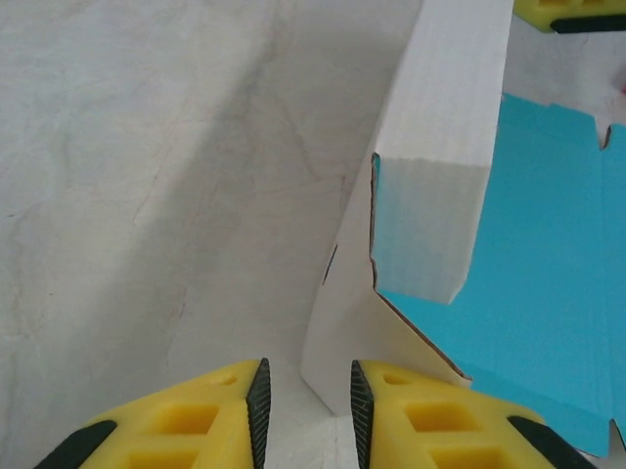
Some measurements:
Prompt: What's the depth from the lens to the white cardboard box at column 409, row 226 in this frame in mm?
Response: 93 millimetres

